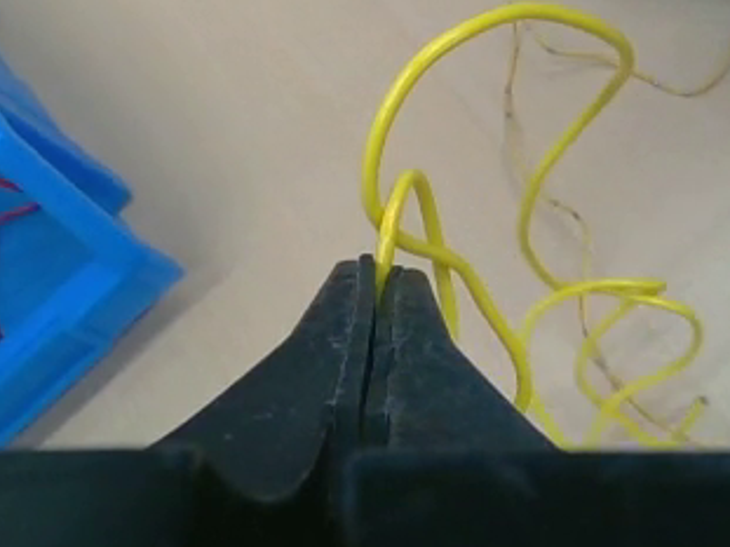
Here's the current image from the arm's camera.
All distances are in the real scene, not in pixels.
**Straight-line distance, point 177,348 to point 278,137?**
approximately 0.100 meters

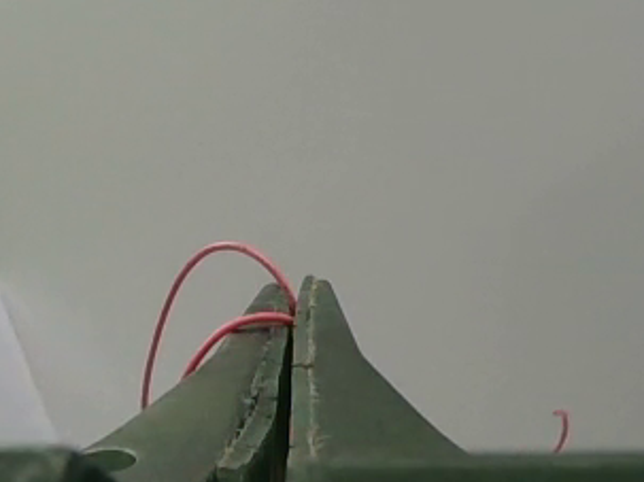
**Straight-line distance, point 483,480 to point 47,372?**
approximately 0.914 meters

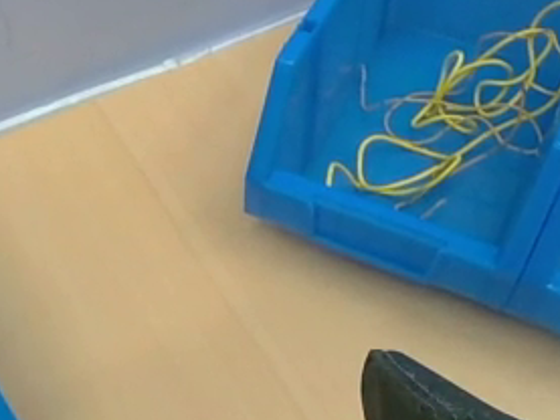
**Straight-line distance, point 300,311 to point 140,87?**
approximately 0.213 meters

